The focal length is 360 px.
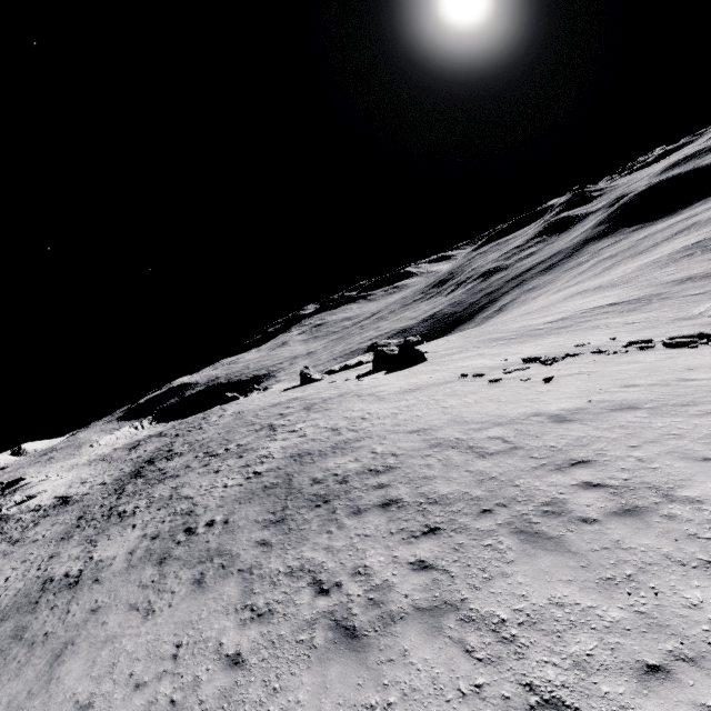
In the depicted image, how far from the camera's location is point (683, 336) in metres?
21.4

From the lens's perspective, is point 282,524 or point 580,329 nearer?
point 282,524

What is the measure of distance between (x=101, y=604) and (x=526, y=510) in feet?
44.5

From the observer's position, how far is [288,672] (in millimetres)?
6289

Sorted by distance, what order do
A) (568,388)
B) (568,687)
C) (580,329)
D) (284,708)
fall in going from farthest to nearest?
(580,329) > (568,388) > (284,708) > (568,687)

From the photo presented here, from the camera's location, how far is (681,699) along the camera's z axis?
3.93 meters

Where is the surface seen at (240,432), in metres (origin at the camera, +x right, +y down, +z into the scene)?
(-9.20, 6.18, 28.45)

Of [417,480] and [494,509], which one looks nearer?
[494,509]

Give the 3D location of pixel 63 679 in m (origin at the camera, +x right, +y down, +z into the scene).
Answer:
(-7.19, 7.98, 8.77)

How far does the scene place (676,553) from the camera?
5.63m

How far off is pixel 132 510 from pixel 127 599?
38.1 ft

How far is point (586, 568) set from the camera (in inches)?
235

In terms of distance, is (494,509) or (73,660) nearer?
(494,509)

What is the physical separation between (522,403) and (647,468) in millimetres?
6755

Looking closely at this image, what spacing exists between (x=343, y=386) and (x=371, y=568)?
25.6 meters

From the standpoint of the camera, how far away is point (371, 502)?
10.8 metres

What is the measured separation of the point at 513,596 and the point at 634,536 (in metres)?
2.41

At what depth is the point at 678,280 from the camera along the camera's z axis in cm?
4244

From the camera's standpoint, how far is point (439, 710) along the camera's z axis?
4789 mm

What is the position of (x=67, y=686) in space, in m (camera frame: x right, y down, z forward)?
(-6.85, 7.86, 8.45)

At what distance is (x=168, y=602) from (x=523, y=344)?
32114 millimetres

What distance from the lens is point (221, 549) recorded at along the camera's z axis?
464 inches

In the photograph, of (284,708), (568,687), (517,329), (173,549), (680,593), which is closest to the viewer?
(568,687)
